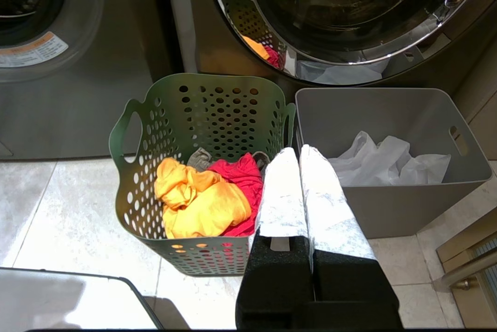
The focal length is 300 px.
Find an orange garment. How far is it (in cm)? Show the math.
Position in the image: (207, 205)
Opposite edges: (157, 198), (242, 193)
Span in pixels = sqrt((242 - 157)^2 + (198 - 193)^2) = 85 px
Physical span ≈ 17.5 cm
Depth = focal length * physical span / span in pixels = 300 * 17.5 / 85 = 61.8 cm
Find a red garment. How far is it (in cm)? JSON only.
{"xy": [240, 172], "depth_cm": 70.6}
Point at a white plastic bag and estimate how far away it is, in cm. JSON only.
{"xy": [372, 166], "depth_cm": 68.5}
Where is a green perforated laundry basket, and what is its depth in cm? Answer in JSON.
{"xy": [221, 113], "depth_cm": 72.7}
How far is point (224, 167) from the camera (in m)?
0.741
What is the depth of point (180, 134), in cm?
74.8
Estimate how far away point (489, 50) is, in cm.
67.8
